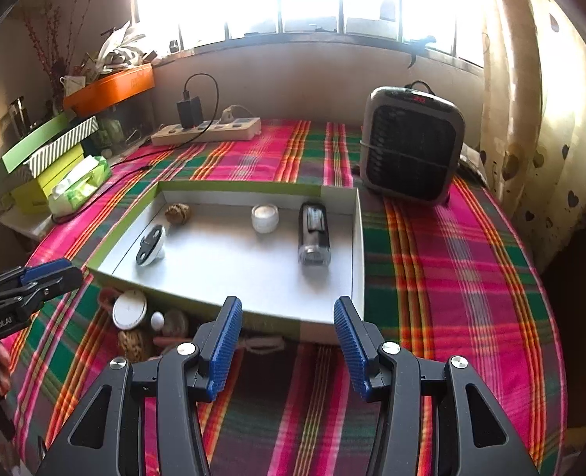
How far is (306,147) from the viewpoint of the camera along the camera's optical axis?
0.394 m

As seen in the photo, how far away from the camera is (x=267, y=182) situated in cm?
24.4

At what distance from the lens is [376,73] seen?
0.425 metres

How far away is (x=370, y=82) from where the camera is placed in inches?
17.38

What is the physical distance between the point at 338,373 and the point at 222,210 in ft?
0.677

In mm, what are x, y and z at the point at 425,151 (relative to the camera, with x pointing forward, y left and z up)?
(216, -141, 92)

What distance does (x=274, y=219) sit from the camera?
232mm

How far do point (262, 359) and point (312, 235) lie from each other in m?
0.108

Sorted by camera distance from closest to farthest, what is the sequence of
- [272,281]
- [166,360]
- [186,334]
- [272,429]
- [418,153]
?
[166,360]
[272,429]
[186,334]
[272,281]
[418,153]

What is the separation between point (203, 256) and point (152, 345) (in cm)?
9.9

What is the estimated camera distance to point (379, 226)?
24.4 centimetres

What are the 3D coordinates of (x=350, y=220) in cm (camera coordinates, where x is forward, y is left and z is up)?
(24.7, -6.0, 1.8)

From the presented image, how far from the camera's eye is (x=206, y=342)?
0.261ft

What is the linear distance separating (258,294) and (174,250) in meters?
0.105

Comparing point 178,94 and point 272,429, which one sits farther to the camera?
point 178,94

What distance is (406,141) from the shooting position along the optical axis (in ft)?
0.727

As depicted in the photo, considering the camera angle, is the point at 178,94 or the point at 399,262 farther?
the point at 178,94

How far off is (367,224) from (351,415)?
185 millimetres

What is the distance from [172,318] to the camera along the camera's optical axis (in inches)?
6.03

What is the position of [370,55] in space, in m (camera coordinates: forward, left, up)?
(0.401, -0.176, 0.404)

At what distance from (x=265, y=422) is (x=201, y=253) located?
0.161 metres

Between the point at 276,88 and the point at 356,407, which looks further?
the point at 276,88

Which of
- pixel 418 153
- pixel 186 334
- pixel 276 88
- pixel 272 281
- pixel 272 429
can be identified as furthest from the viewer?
pixel 276 88
